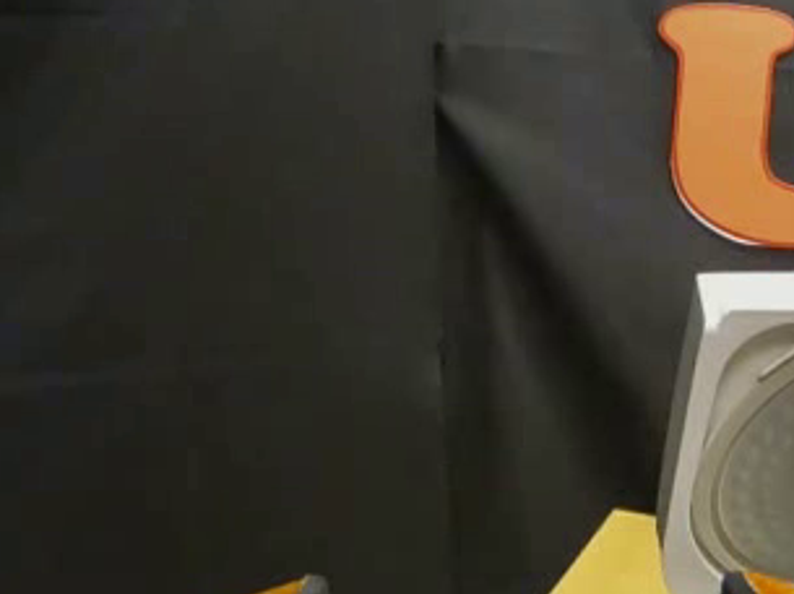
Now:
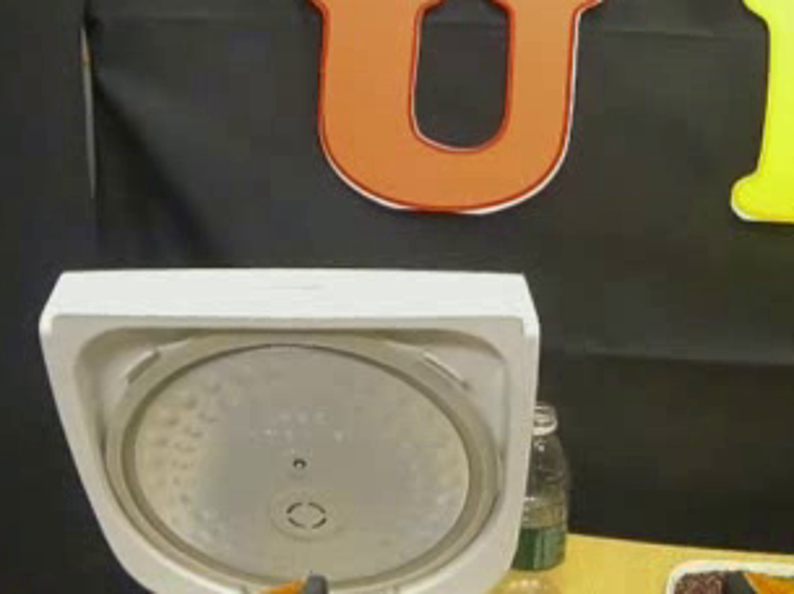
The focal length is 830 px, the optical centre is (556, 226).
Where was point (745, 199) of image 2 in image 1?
out of view
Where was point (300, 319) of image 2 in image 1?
out of view
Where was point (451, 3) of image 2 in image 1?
out of view
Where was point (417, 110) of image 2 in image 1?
[769, 151]
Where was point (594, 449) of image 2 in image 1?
out of view
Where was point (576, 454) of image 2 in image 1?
out of view
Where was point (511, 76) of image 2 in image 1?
out of view
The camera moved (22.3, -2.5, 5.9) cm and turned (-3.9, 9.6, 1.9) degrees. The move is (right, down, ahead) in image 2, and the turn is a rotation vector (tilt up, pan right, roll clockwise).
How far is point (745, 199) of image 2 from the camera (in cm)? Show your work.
Same point in image 1: out of view, so can't triangulate
Depth by eye ~ 81.4 cm
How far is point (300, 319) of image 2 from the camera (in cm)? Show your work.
Same point in image 1: out of view, so can't triangulate
Depth by eye ~ 33.0 cm
